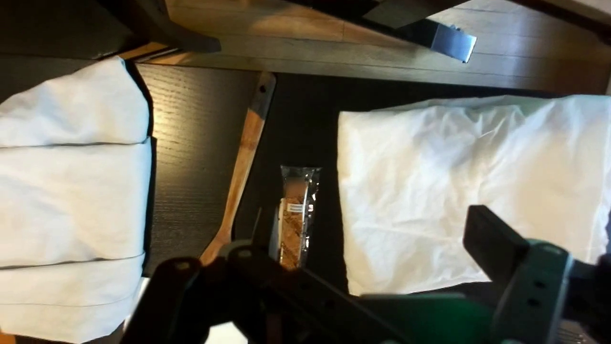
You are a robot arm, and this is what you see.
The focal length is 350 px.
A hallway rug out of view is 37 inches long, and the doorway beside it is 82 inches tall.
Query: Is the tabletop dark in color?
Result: Yes, it is.
Query: Find the distance between the wrapped bar seen at (293, 224) and the camera.
Result: 43.6 cm
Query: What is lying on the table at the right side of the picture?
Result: A folded white cloth
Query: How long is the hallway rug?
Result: The hallway rug is 37 inches long.
Query: Of the two, the spot at pixel (419, 269) and the spot at pixel (249, 30), which is closest to the camera?
Result: the spot at pixel (419, 269)
Query: Along the viewing direction, how far away is the spoon seen at (243, 164)?
Result: 42.8 cm
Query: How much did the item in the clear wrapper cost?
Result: The photo doesn't show what the wrapped item cost, so I can't tell.
